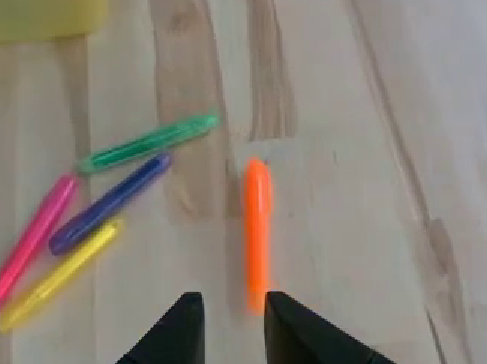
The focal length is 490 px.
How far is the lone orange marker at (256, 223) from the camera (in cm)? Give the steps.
True size ≈ 9.3 cm
Endpoints: (256, 158), (256, 315)
Apparent size = 315 - 158 = 157 px
Depth = focal length * true size / apparent size = 490 * 9.3 / 157 = 29.0 cm
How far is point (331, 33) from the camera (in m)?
0.325
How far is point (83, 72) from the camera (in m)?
0.325
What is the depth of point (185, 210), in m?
0.285
